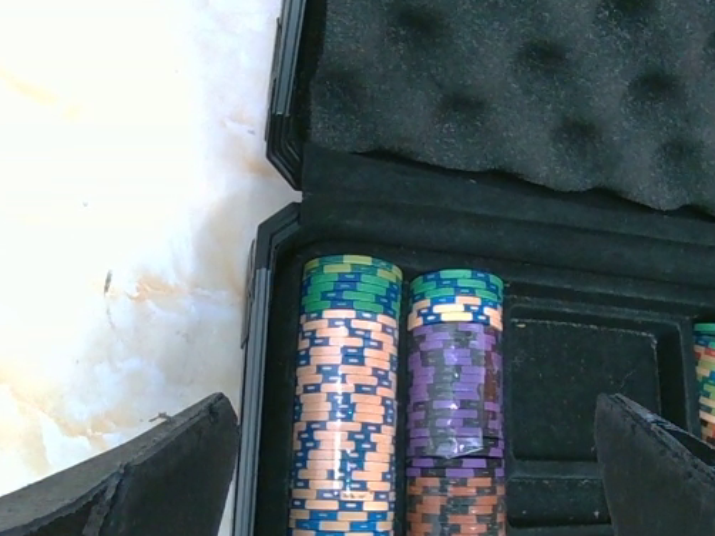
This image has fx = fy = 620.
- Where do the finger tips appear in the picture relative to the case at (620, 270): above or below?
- The finger tips appear below the case at (620, 270) in the picture.
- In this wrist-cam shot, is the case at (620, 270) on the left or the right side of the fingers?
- Hmm, right.
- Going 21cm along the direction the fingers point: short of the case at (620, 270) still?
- Nope
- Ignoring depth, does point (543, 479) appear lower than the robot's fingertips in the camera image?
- Yep.
